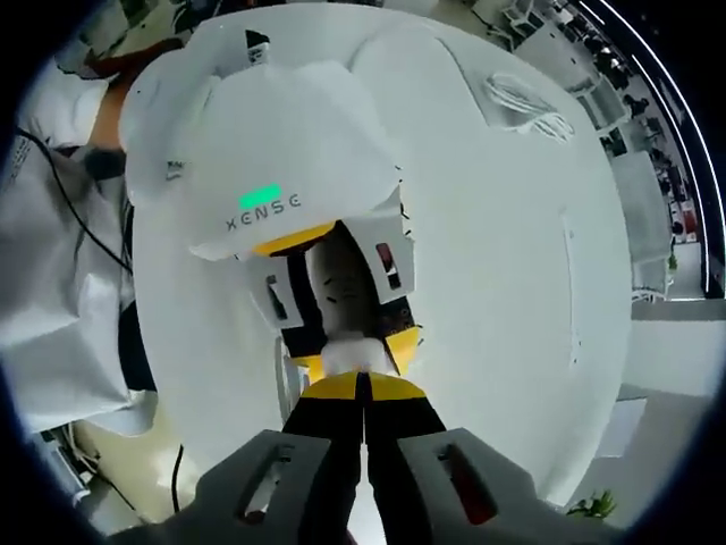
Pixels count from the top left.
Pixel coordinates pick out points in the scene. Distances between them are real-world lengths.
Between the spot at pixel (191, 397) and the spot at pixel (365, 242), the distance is 22cm.
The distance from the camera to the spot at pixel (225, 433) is 17cm.
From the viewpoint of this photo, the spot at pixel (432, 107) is 24cm away.
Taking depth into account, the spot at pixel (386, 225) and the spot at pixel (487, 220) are 18cm apart.
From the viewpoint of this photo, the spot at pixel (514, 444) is 25cm away.
